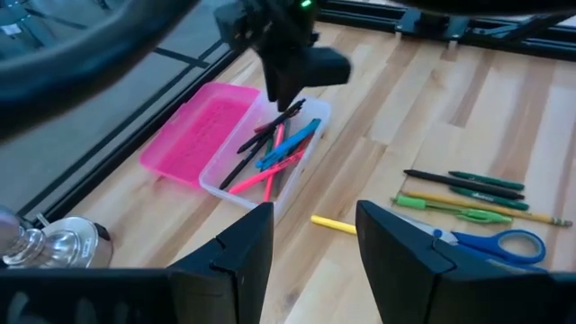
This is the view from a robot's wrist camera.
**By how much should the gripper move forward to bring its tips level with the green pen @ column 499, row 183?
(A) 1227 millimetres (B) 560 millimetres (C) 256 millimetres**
(C) 256 millimetres

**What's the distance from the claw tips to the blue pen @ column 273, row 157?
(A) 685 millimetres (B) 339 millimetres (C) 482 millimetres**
(B) 339 millimetres

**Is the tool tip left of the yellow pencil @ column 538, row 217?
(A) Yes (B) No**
(A) Yes

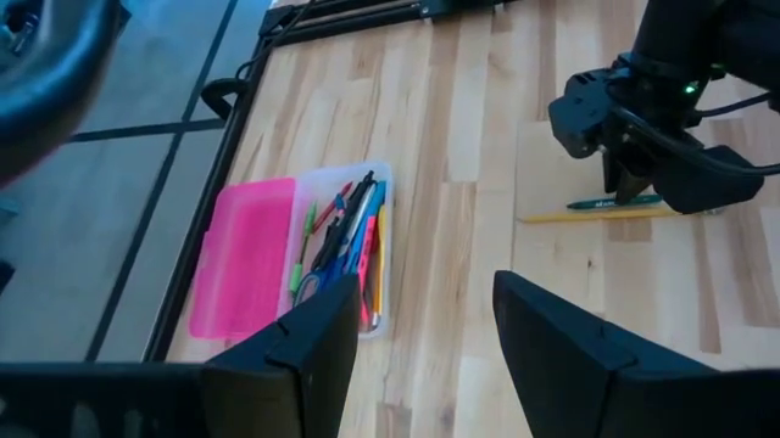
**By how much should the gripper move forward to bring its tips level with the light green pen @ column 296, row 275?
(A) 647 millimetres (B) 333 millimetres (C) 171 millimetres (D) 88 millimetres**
(B) 333 millimetres

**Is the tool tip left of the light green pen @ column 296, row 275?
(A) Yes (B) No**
(B) No

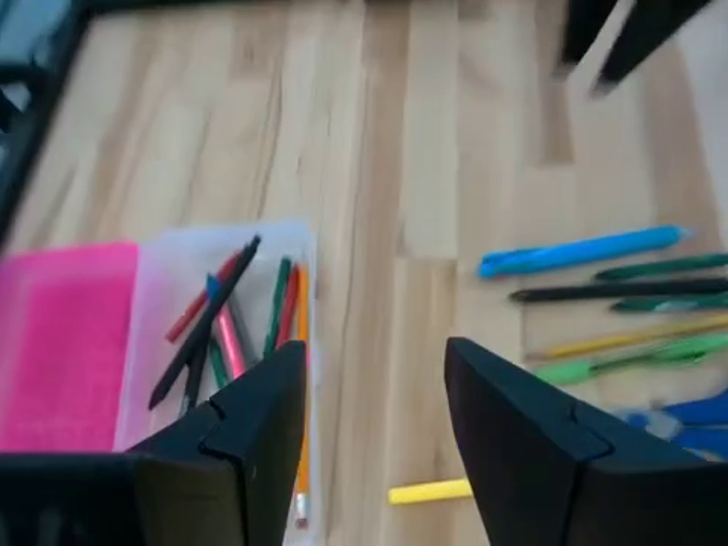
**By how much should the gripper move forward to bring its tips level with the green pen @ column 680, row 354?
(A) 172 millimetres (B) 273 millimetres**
(A) 172 millimetres

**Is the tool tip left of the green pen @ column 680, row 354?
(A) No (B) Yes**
(B) Yes

